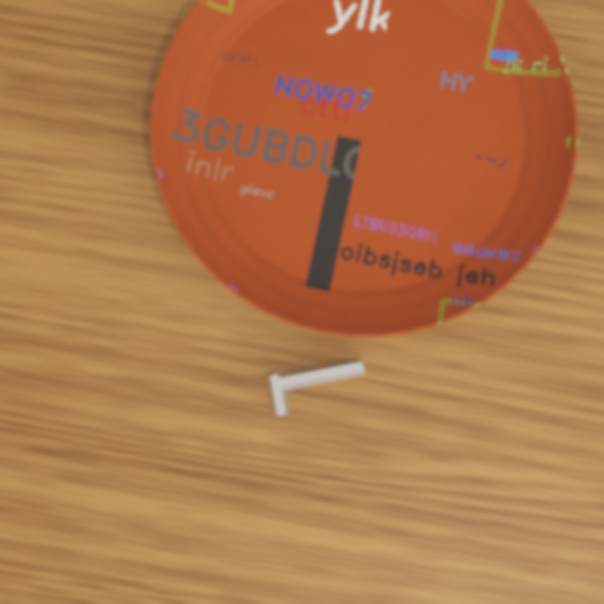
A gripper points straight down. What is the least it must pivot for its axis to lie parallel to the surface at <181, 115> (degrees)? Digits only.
61

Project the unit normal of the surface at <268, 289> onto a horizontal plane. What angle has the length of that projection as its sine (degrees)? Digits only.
31

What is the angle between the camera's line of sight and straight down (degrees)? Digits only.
8

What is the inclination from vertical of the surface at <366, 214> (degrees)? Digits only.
90

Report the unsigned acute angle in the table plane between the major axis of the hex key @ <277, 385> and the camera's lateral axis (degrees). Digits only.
11

